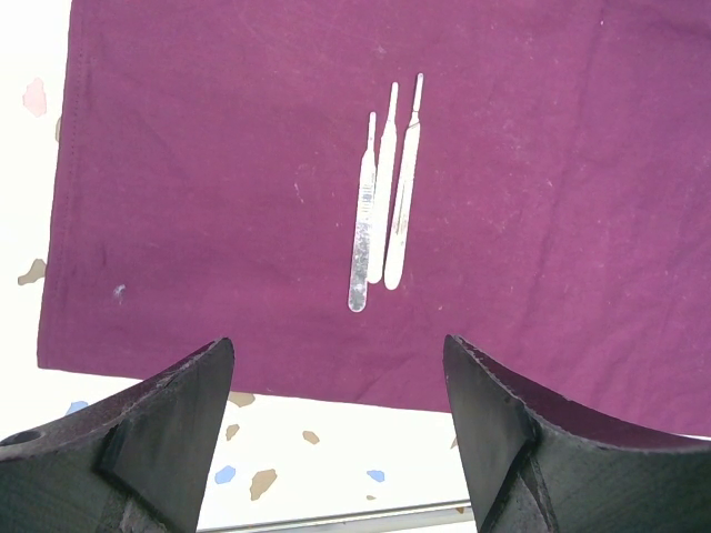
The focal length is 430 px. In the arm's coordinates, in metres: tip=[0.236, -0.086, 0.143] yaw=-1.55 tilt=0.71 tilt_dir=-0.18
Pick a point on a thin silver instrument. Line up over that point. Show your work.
Thin silver instrument: at (361, 241)
Where the gripper would land: (311, 278)
Gap right in the picture ≈ 0.031 m
Gap up in the picture ≈ 0.023 m
Picture right, in the arm's axes = (cos(yaw), sin(yaw)) = (cos(-1.55), sin(-1.55)) = (0.021, -1.000)
Picture up, in the arm's axes = (-sin(yaw), cos(yaw)) = (1.000, 0.021)
Move = gap right × picture right + gap up × picture up = 0.031 × (0.021, -1.000) + 0.023 × (1.000, 0.021) = (0.024, -0.031) m
Target = tip + move = (0.236, -0.086) + (0.024, -0.031) = (0.260, -0.117) m
Distance to move = √(0.024² + (-0.031)²) = 0.039 m
Already lined up (within 0.02 m)? 0.039 ≥ 0.02, so no
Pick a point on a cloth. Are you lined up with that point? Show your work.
Cloth: at (216, 117)
Where the gripper would land: (311, 278)
Gap right in the picture ≈ -0.055 m
Gap up in the picture ≈ 0.096 m
Picture right, in the arm's axes = (cos(yaw), sin(yaw)) = (cos(-1.55), sin(-1.55)) = (0.021, -1.000)
Picture up, in the arm's axes = (-sin(yaw), cos(yaw)) = (1.000, 0.021)
Move = gap right × picture right + gap up × picture up = -0.055 × (0.021, -1.000) + 0.096 × (1.000, 0.021) = (0.095, 0.057) m
Target = tip + move = (0.236, -0.086) + (0.095, 0.057) = (0.331, -0.029) m
Distance to move = √(0.095² + 0.057²) = 0.111 m
Lined up (within 0.02 m)? 0.111 ≥ 0.02, so no
